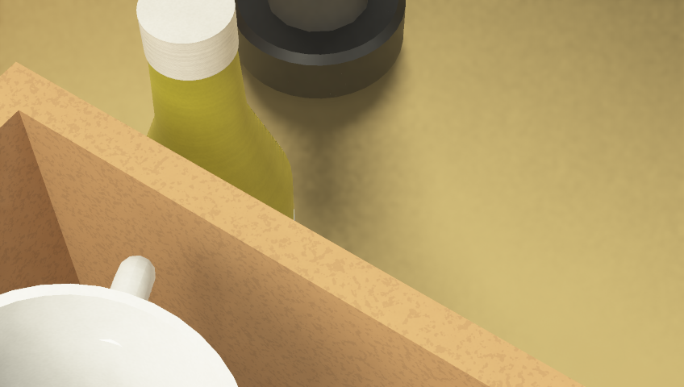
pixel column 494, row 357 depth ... 30.2 centimetres
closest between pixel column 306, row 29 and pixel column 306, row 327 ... Pixel column 306, row 327
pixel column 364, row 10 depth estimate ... 62.2 centimetres
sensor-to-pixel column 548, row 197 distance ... 59.7 centimetres
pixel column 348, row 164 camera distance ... 60.8 centimetres
